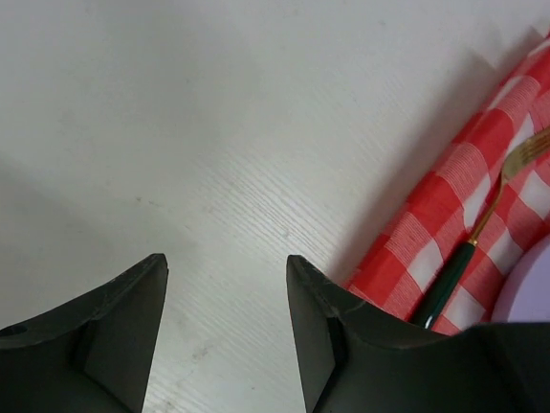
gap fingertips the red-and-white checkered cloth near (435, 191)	14.7 centimeters
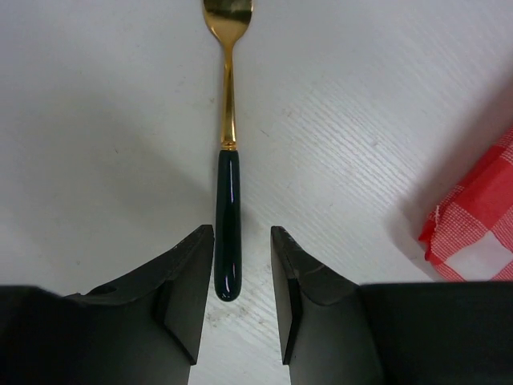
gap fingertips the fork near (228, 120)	5.5 centimeters
